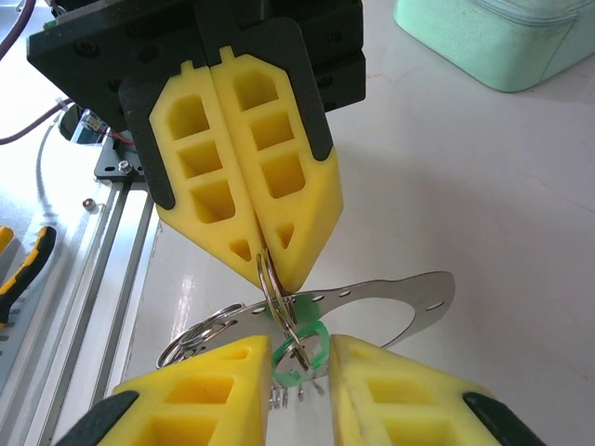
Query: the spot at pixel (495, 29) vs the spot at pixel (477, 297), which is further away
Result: The spot at pixel (495, 29)
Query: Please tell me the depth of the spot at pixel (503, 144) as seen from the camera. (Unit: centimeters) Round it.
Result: 38 cm
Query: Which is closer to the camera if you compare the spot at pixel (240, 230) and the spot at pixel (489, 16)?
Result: The spot at pixel (240, 230)
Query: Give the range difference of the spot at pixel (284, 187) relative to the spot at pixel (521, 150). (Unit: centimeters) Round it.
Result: -27 cm
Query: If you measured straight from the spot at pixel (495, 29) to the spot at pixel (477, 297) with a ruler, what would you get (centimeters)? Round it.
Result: 29 cm
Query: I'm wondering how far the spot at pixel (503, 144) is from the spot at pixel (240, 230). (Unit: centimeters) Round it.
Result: 38 cm
